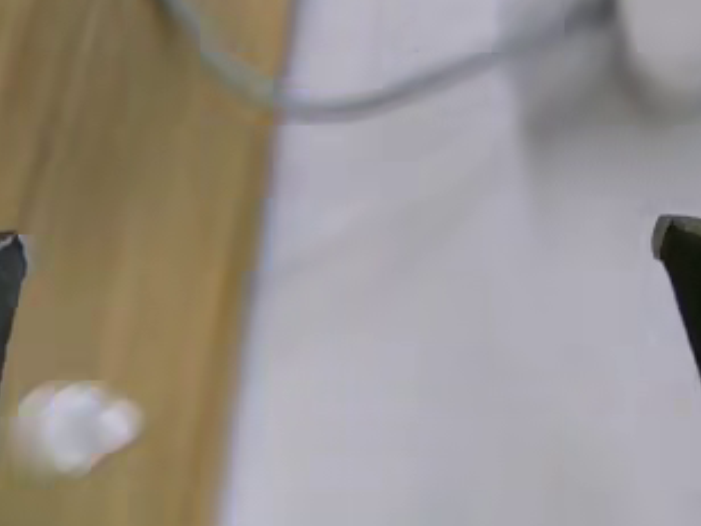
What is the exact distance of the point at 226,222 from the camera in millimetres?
400

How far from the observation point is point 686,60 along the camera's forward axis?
11.01 inches

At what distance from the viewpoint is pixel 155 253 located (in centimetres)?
36.8

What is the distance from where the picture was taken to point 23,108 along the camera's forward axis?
328 mm

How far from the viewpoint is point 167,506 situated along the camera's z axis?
0.356m
